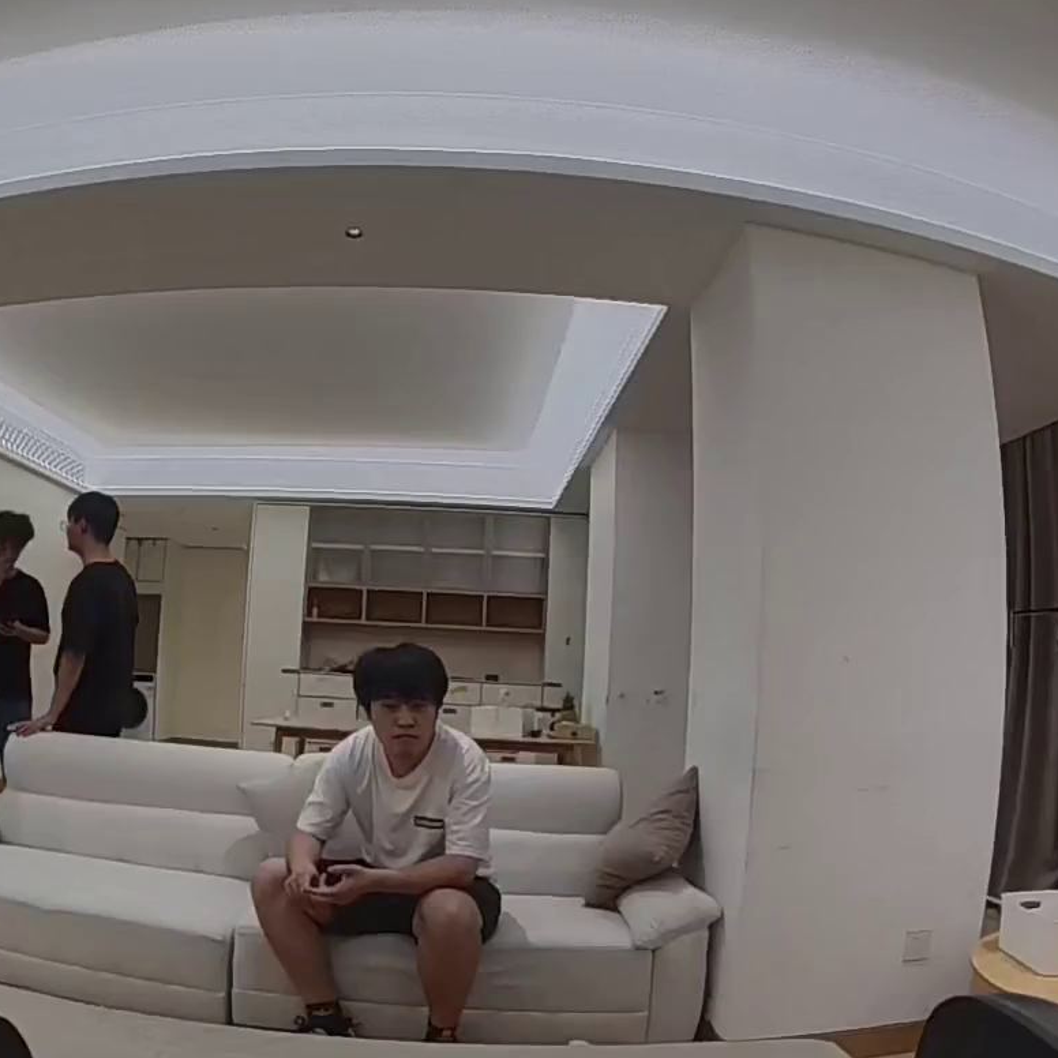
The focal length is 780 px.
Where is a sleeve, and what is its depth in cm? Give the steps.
Location: (469, 809)
Edge pixels: (467, 855), (475, 748)
Span in pixels = √((475 − 467)² + (855 − 748)²) = 107 px
Physical span ≈ 26.7 cm
Distance from the camera = focal length × physical span / span in pixels = 780 × 26.7 / 107 = 194.6 cm
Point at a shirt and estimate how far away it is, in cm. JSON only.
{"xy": [378, 815], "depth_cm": 199.9}
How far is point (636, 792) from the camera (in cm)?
392.8
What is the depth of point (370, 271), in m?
2.405
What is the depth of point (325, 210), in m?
2.025
